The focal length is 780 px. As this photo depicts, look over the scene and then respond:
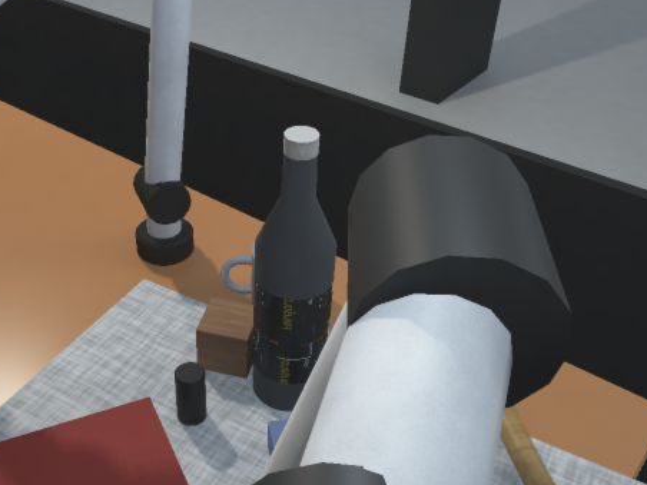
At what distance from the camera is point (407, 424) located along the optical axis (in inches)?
9.40

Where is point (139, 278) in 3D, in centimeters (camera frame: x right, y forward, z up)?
(-23.1, 96.8, -4.5)

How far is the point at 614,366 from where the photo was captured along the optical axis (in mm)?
1136

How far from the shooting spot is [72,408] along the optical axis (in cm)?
78.7

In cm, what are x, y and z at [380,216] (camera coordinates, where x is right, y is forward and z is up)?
(2.1, 30.2, 1.0)

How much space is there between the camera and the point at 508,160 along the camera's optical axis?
33.1cm

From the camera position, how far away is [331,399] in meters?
0.26

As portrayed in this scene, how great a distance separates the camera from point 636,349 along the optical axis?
3.623 ft

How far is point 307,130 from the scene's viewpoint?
670 mm

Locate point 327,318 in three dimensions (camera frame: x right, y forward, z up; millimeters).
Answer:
(2, 763, -73)

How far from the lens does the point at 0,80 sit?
1713 millimetres

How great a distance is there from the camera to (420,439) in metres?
0.23

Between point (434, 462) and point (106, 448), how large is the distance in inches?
20.24
